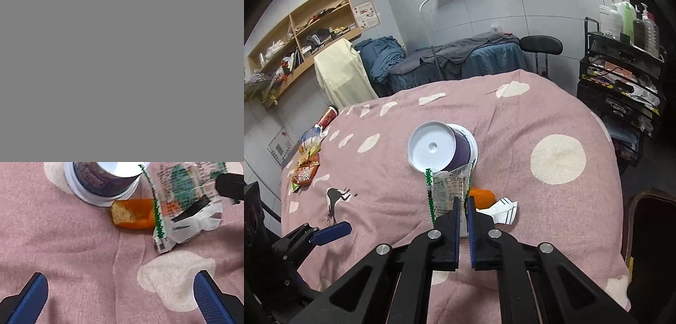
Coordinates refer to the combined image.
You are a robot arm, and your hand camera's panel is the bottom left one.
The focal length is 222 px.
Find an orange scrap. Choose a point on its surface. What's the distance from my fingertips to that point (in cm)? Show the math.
Where the fingertips would meet: pixel (120, 273), depth: about 13.1 cm
Orange scrap: pixel (133, 212), depth: about 23.8 cm
Forward = object depth - fingertip depth = 23.8 - 13.1 = 10.7 cm
Right of the fingertips: about 1.3 cm
Down from the fingertips: about -3.8 cm
Distance = sqrt(forward^2 + right^2 + down^2) = sqrt(10.7^2 + 1.3^2 + (-3.8)^2) = 11.4 cm
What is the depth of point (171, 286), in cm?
16.3
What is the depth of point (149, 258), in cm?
20.2
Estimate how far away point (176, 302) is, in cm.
15.1
